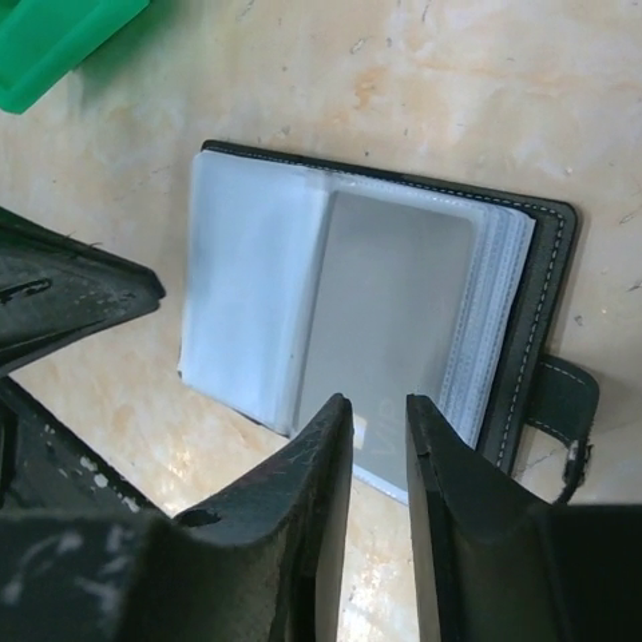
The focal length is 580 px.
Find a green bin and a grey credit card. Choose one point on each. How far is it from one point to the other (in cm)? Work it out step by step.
Green bin: pixel (11, 43), depth: about 25.0 cm
Grey credit card: pixel (393, 274), depth: about 17.9 cm
Offset across the image: about 20.0 cm
Depth offset = 25.0 - 17.9 = 7.1 cm
Total distance = sqrt(offset across the image^2 + depth offset^2) = sqrt(20.0^2 + 7.1^2) = 21.2 cm
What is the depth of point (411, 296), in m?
0.17
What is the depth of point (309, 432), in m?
0.11
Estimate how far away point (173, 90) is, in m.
0.25
